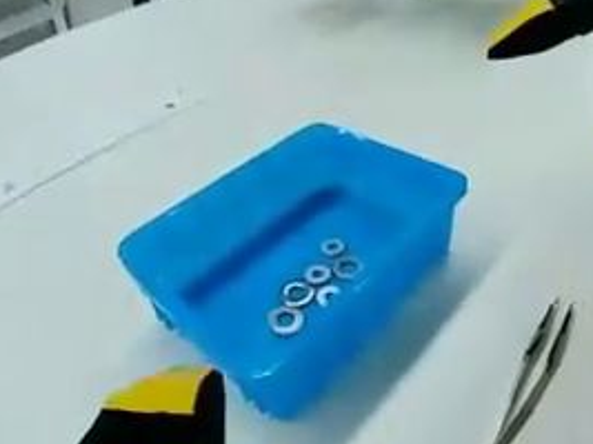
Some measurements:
**Question:** From this vantage point, how far off is the point at (x=32, y=3)? Use inches. Reply in plain English.
**Answer:** The camera is 75.6 in from the point at (x=32, y=3).

**Question:** From this vantage point, how far off is the point at (x=247, y=369)? Use inches. Reply in plain English.
**Answer:** Looks like 7.1 in.

**Question:** What distance is the point at (x=578, y=389) from the camera at? Use inches. Reply in plain English.
**Answer:** 7.6 in.

